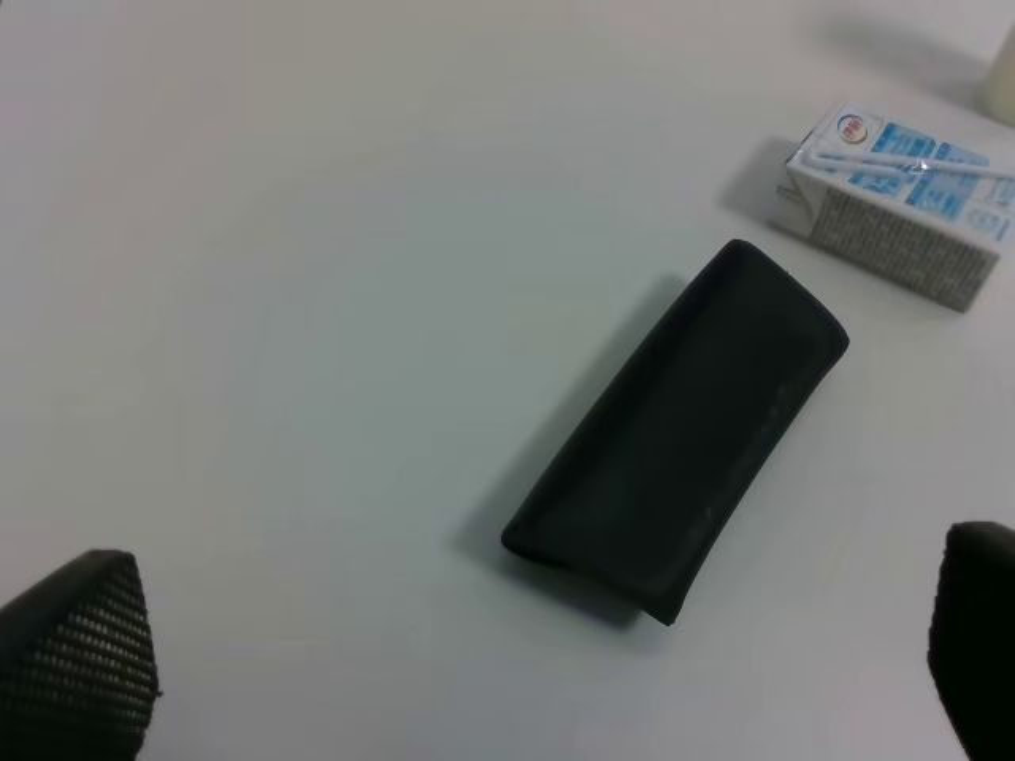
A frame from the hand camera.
Given the carton and the pouch, return the one farther from the camera.

carton

Looking at the picture, what's the actual width of the pouch in m? Just the number.

0.070

